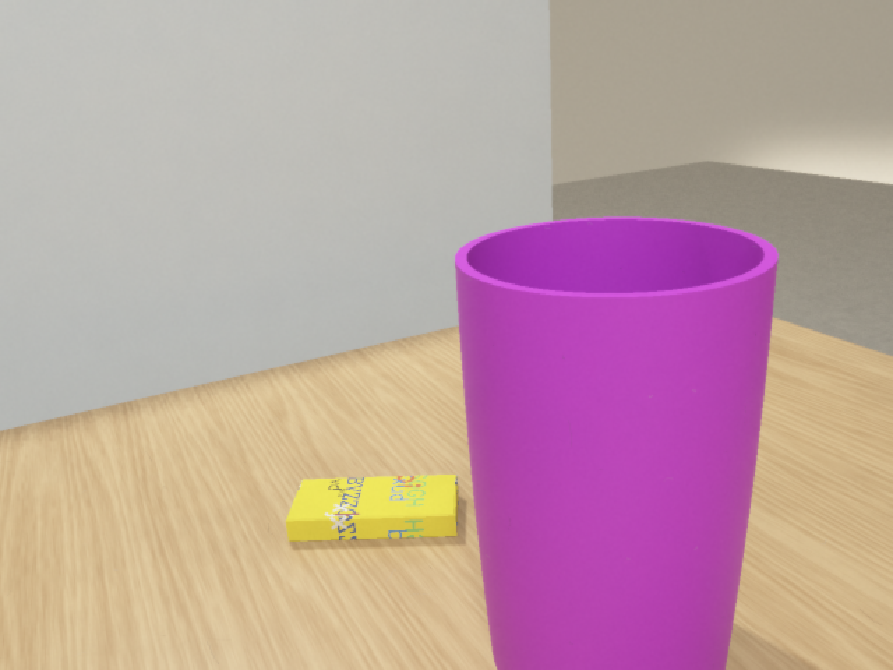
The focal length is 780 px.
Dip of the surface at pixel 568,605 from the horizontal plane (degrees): 87°
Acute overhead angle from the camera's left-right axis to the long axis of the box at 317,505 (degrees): 2°
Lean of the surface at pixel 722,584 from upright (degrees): 3°
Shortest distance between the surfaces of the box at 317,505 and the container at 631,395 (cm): 5 cm
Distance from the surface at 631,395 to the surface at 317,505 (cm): 20 cm
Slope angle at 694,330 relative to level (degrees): 90°
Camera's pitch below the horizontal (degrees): 20°
